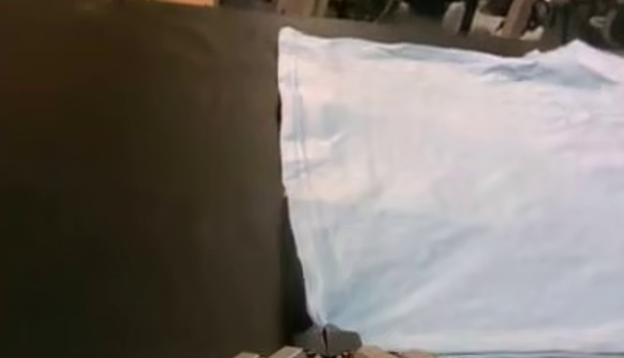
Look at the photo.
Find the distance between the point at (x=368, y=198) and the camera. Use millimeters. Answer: 337 mm.
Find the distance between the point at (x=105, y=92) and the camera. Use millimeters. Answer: 410 mm.
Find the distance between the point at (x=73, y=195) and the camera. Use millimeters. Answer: 302 mm.
